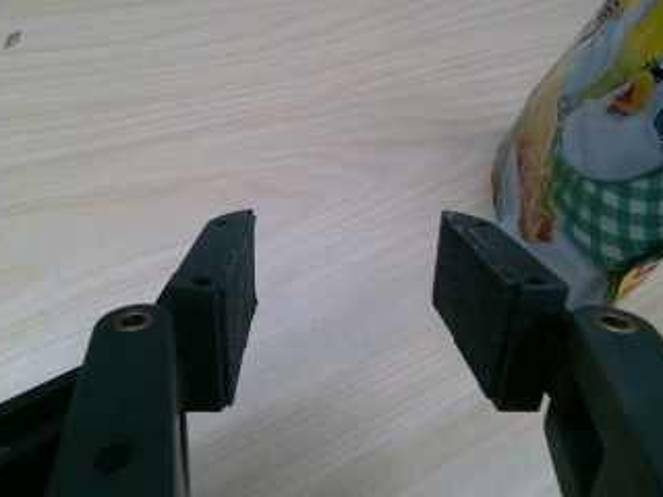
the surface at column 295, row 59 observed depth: 24.7 cm
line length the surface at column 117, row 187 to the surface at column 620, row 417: 17.2 cm
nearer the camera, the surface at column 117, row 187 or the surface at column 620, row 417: the surface at column 620, row 417
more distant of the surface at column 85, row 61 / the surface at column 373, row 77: the surface at column 373, row 77
